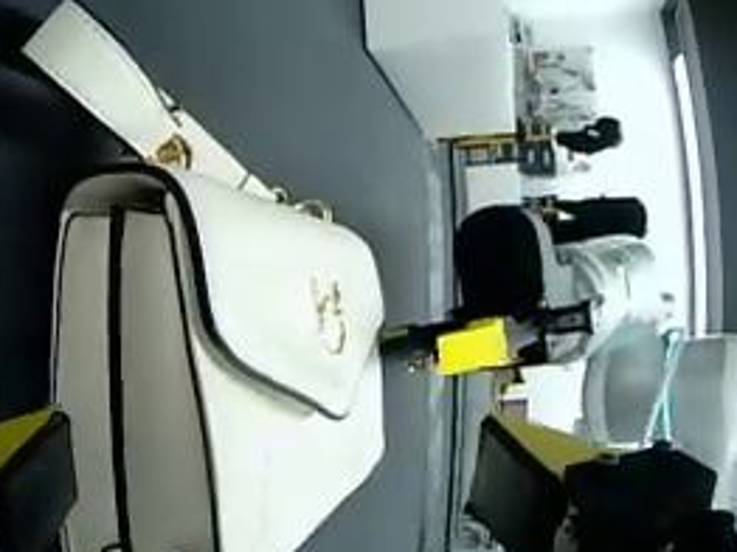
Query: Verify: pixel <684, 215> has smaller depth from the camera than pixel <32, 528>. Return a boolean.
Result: False
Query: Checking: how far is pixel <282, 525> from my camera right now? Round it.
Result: 21 cm.
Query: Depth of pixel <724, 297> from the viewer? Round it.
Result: 485 cm.
